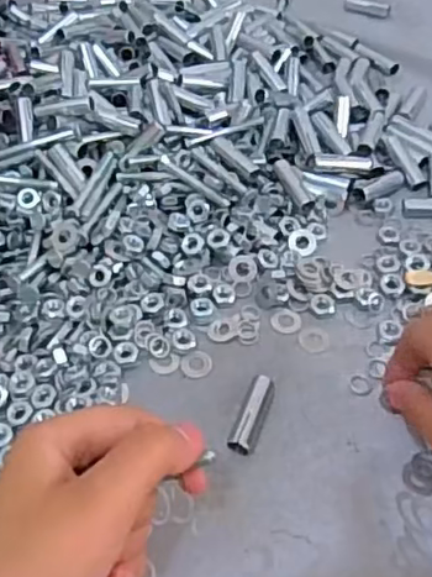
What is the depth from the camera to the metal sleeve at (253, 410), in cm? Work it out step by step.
Edge pixels: (268, 376), (237, 453)
Actual span parallel to the image plane ≈ 4.1 cm
Span in the image = √((268 − 237)² + (453 − 376)²) = 83 px
Focal length ≈ 720 px
Distance = focal length × actual span / span in the image = 720 × 4.1 / 83 = 35.6 cm
